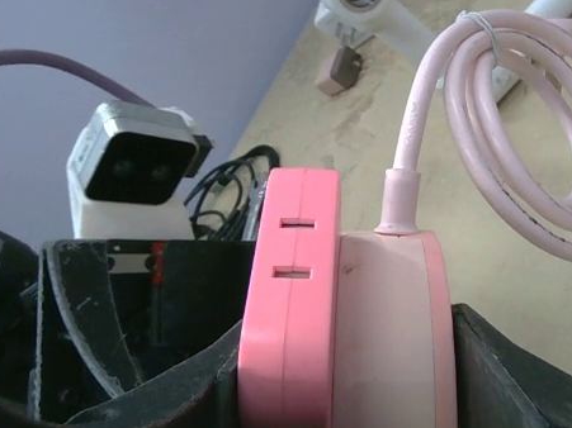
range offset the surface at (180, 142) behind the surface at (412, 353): 150 millimetres
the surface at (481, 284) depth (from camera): 317 millimetres
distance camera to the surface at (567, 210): 173 millimetres
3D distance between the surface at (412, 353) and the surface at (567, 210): 98 millimetres
